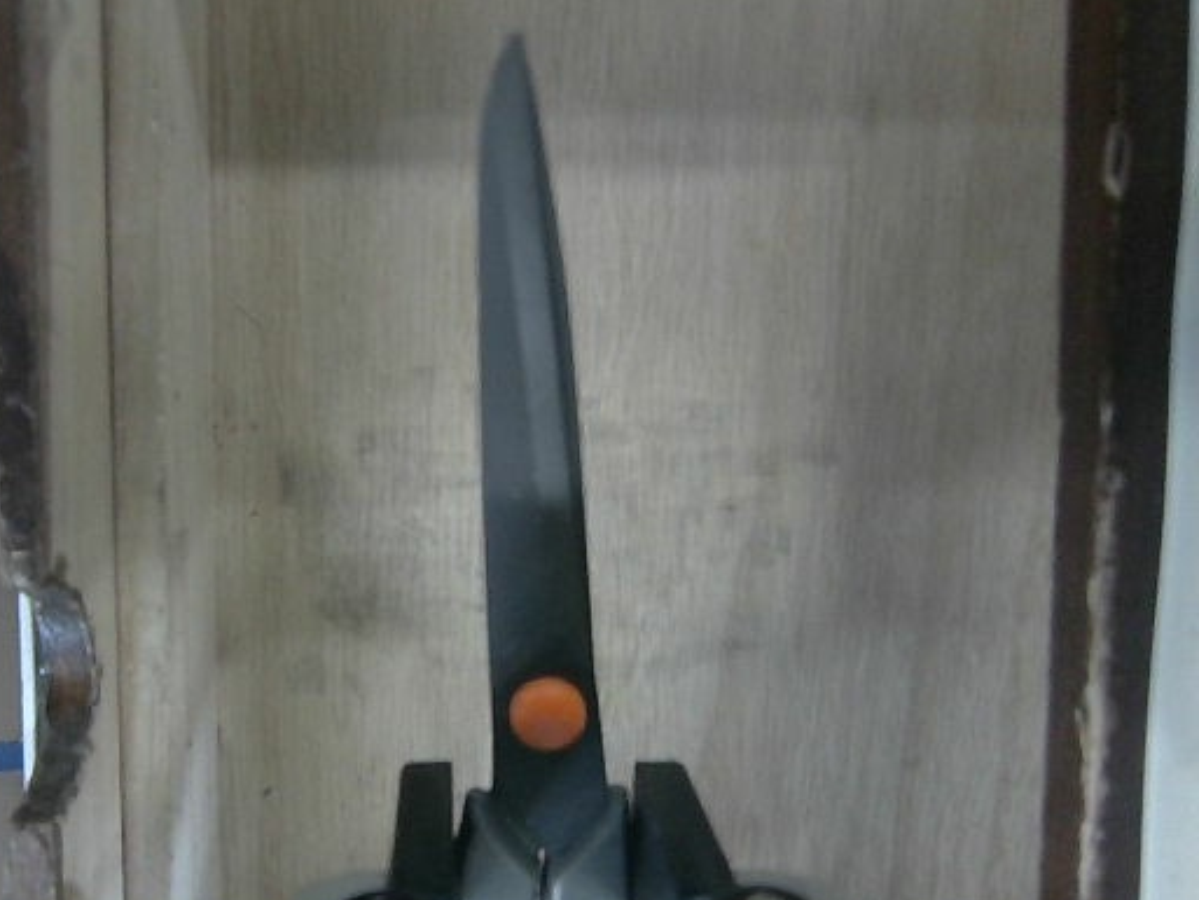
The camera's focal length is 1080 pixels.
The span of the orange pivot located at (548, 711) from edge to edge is 1 centimeter.
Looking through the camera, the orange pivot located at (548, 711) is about 14 centimeters away.
